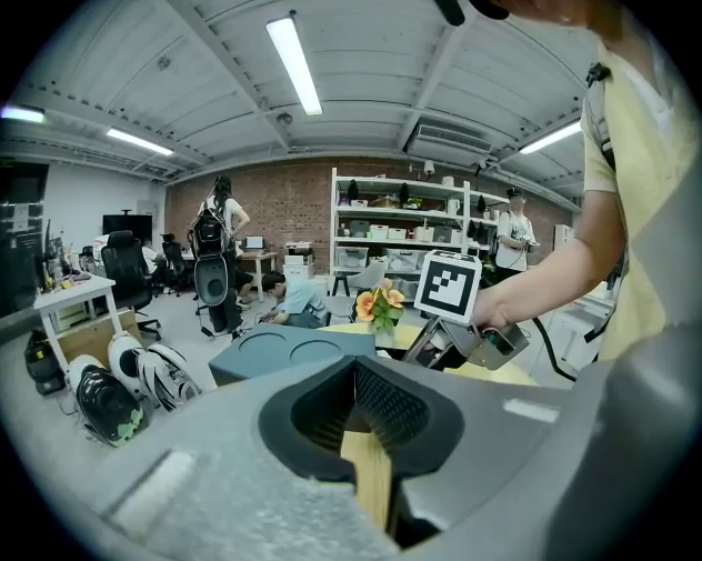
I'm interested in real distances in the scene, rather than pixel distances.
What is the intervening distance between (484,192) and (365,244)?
2.72 meters

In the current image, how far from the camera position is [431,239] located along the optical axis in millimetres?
2350

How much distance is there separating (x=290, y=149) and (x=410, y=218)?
2498mm

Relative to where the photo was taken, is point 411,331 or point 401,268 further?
point 401,268

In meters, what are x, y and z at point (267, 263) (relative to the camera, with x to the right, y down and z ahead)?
(-1.521, -0.298, 2.847)

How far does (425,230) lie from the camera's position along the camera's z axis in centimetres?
230.1

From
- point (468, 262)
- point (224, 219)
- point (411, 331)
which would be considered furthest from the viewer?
point (224, 219)

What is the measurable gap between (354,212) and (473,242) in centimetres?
195.0

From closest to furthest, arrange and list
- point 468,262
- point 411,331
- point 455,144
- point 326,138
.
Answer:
point 468,262, point 411,331, point 455,144, point 326,138

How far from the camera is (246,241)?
2.59m

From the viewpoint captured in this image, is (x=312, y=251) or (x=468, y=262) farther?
(x=312, y=251)

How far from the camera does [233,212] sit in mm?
1390

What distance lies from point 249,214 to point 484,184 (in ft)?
15.45

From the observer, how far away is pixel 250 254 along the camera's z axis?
221.1 cm

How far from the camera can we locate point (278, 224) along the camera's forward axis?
2803 mm

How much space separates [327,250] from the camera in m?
2.89

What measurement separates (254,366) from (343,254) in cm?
214.8

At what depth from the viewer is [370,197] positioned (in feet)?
8.75

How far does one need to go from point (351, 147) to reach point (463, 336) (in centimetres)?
340.9

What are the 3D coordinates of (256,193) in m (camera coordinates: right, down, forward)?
(-1.800, -1.637, 2.707)

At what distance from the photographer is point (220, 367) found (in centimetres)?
18.7

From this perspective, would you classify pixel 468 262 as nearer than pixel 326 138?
Yes

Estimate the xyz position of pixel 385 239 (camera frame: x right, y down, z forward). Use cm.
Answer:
(49.7, -58.4, 231.2)
